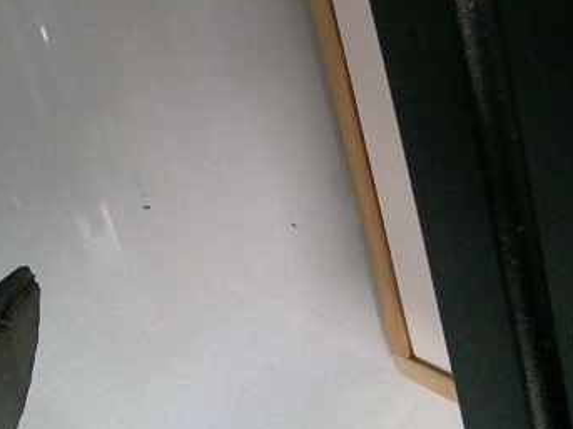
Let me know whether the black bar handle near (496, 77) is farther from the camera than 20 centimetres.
No

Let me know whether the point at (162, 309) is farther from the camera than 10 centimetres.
Yes

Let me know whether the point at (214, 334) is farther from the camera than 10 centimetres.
Yes

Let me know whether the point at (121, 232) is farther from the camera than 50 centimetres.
No

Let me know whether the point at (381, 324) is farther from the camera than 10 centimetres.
Yes

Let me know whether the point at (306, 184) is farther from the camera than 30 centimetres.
No

